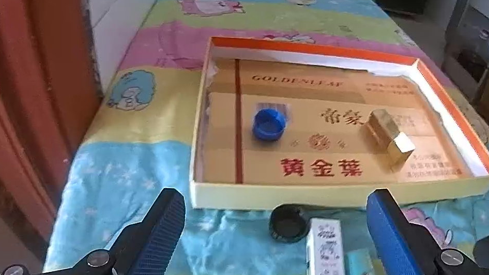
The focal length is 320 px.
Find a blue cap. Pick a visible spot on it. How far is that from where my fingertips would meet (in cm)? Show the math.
Where the fingertips would meet: at (277, 192), depth ≈ 13.1 cm
Blue cap: at (271, 122), depth ≈ 30.6 cm
Ahead = object depth − fingertip depth = 30.6 − 13.1 = 17.5 cm
Right of the fingertips ≈ -0.6 cm
Down from the fingertips ≈ -2.2 cm
Distance = √(ahead² + right² + down²) = √(17.5² + (-0.6)² + (-2.2)²) = 17.6 cm
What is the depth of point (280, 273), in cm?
20.0
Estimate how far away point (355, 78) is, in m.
0.411
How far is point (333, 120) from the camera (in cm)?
33.0
